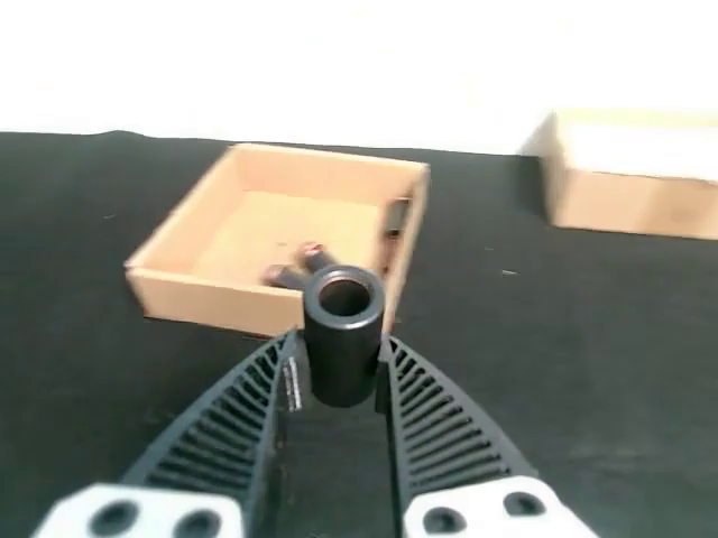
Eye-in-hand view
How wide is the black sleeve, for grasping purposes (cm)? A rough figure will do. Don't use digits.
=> two centimetres
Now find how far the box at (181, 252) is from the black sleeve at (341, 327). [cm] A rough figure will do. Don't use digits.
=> twenty-seven centimetres
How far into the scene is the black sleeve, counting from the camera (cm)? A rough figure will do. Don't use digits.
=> eleven centimetres
